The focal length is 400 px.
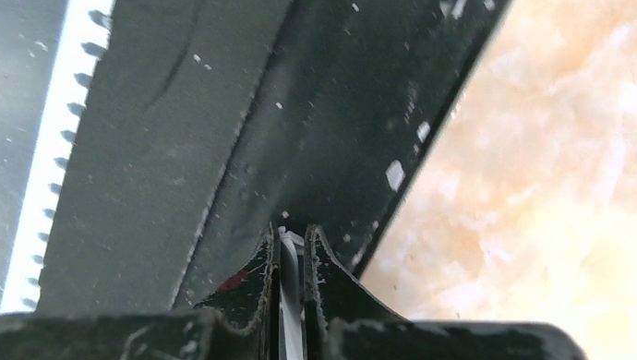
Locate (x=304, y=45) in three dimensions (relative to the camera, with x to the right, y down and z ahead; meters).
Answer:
(-0.005, -0.044, 0.130)

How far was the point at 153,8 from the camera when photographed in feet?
0.411

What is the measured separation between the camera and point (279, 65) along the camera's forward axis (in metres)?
0.132

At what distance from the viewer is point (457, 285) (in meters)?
0.160

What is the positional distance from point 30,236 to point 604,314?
0.752ft

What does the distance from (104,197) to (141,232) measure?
18 millimetres

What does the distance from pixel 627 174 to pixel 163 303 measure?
18.1 cm

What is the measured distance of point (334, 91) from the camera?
136 mm

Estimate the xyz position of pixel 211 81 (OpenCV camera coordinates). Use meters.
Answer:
(-0.036, -0.033, 0.132)

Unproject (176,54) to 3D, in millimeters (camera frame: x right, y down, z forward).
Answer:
(-47, -41, 129)

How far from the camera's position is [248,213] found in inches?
5.91

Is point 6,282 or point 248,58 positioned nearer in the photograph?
point 248,58

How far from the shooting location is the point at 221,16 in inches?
4.95

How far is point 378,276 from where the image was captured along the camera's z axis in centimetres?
15.9

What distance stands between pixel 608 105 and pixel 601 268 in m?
0.063

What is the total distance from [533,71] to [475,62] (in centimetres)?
2.0

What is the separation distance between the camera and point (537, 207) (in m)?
0.149

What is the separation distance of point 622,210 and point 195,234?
0.520 feet

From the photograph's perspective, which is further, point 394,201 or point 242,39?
point 394,201

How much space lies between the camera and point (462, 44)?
132 millimetres

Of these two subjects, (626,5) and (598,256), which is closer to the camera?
(626,5)
